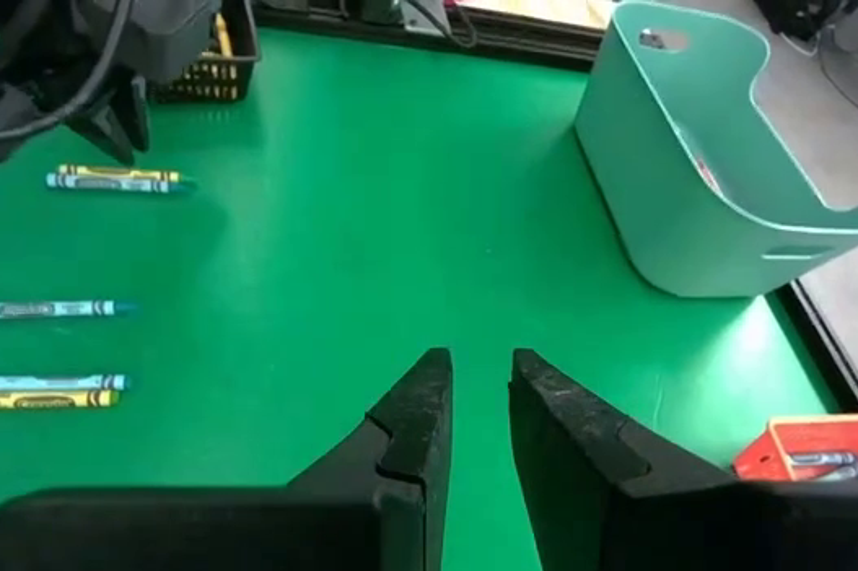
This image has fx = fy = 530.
**Question:** From the viewpoint of someone looking back toward the camera, is the blue crayon @ [57, 179] on their right or left?
**Answer:** right

**Question:** Which vertical edge of the frame is not the closest one to the yellow crayon @ [39, 399], left or right?
**Answer:** right

